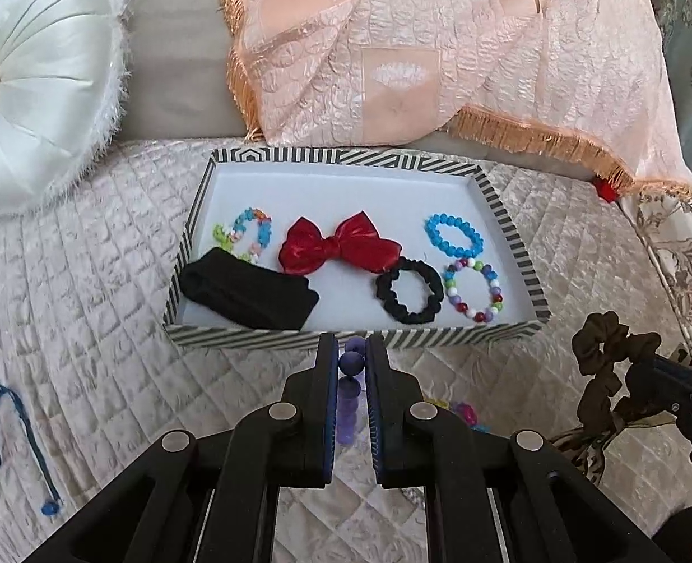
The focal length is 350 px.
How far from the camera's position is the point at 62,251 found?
0.29 meters

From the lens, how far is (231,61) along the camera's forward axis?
0.34 metres

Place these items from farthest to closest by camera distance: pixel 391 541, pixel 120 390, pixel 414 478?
pixel 120 390, pixel 391 541, pixel 414 478

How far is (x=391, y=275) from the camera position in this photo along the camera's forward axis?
1.030 ft

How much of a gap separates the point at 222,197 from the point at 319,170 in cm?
11.9

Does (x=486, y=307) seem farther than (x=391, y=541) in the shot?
Yes

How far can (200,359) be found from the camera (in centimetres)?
25.7

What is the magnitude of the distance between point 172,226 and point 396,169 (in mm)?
270

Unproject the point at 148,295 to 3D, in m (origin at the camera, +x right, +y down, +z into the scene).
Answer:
(-0.184, 0.015, 0.286)

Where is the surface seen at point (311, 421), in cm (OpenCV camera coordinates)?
(-0.9, 3.5, 8.1)

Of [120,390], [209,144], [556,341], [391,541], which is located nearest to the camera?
[391,541]

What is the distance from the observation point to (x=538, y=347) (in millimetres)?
300

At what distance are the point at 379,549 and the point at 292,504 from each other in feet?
0.23

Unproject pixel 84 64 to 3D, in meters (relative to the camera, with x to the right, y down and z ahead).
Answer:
(-0.311, -0.251, 0.258)

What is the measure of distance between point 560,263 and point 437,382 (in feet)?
0.79

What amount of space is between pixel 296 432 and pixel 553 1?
22.26 inches

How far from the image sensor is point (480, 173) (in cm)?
40.1

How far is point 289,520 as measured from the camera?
19.3cm

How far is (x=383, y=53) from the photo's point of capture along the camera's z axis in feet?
1.21

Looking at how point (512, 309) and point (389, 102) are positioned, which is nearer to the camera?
point (512, 309)

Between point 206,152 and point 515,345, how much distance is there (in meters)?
0.45

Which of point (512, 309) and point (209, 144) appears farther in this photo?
point (209, 144)

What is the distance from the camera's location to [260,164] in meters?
0.38
